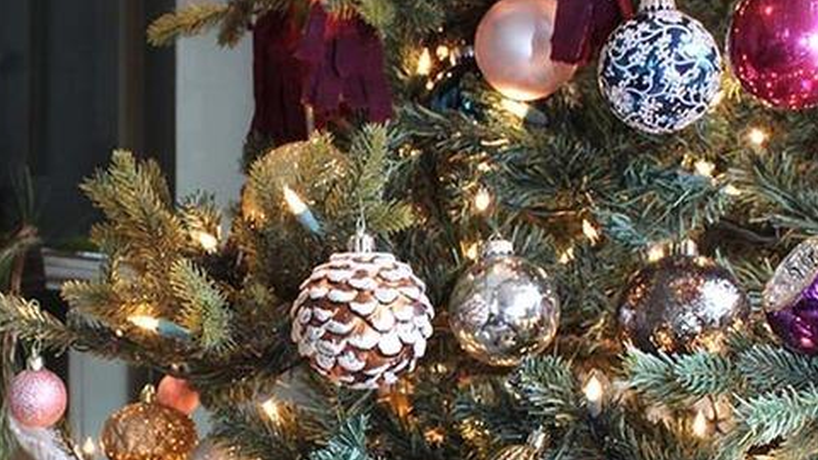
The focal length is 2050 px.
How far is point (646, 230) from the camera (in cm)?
130.2
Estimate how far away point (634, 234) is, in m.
1.30
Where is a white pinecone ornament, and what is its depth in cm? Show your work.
Pixel: (362, 317)
Endpoints: (357, 387), (367, 232)
Apparent span = √((367 - 357)² + (387 - 232)²) = 155 px
True span ≈ 9.5 cm
Depth = focal length × true span / apparent span = 2050 × 9.5 / 155 = 125.6 cm
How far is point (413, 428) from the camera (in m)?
1.39
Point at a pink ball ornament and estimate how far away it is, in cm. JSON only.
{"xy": [794, 38], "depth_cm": 117.9}
